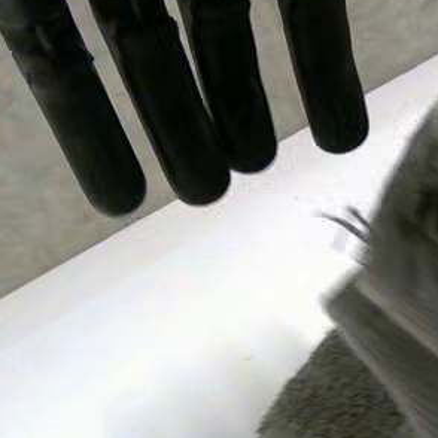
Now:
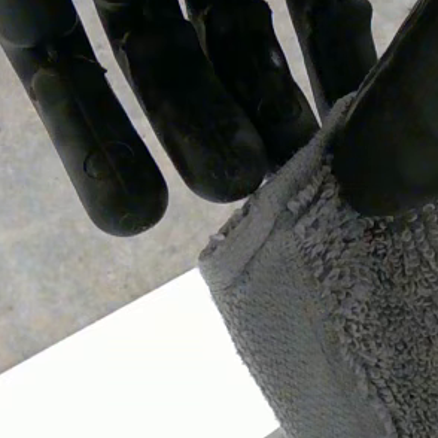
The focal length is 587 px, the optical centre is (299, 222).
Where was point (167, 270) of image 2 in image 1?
[82, 239]
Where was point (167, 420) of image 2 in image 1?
[59, 394]
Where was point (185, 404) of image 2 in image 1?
[80, 376]
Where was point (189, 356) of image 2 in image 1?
[91, 327]
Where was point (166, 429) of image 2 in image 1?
[56, 403]
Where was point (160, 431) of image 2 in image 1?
[50, 405]
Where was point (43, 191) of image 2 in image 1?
out of view
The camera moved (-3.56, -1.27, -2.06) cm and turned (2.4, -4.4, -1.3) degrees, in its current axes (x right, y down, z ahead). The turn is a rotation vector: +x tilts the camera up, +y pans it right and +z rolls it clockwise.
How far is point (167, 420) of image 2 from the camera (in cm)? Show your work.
In image 1: (59, 394)
Lens distortion: small
With the camera's turn undone = (59, 394) rotated by (-2.4, 4.4, 1.3) degrees = (103, 411)
Shift in x = 103 - 167 = -64 px
Pixels from centre = 103 - 299 = -196 px
Depth = (focal length * move right - pixels from centre * move ahead) / shift = (587 * (-3.56) - (-196) * (-2.06)) / (-64) = (-2089.72 - 403.76) / (-64) = -2493.48 / (-64) = 39.0 cm
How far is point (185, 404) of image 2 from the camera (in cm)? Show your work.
In image 1: (80, 376)
Lens distortion: small
With the camera's turn undone = (80, 376) rotated by (-2.4, 4.4, 1.3) degrees = (124, 394)
Shift in x = 124 - 185 = -61 px
Pixels from centre = 124 - 299 = -175 px
Depth = (focal length * move right - pixels from centre * move ahead) / shift = (587 * (-3.56) - (-175) * (-2.06)) / (-61) = (-2089.72 - 360.5) / (-61) = -2450.22 / (-61) = 40.2 cm
